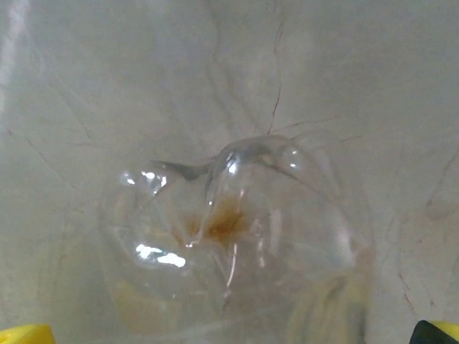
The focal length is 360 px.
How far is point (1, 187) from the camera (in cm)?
10.3
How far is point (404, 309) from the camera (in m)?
0.135
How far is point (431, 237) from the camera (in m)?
0.133
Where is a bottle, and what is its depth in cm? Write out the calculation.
Position in the image: (236, 256)
Endpoints: (105, 278), (371, 278)
Apparent size = 371 - 105 = 266 px
Actual size ≈ 9.2 cm
Distance from the camera = focal length · actual size / apparent size = 360 · 9.2 / 266 = 12.5 cm
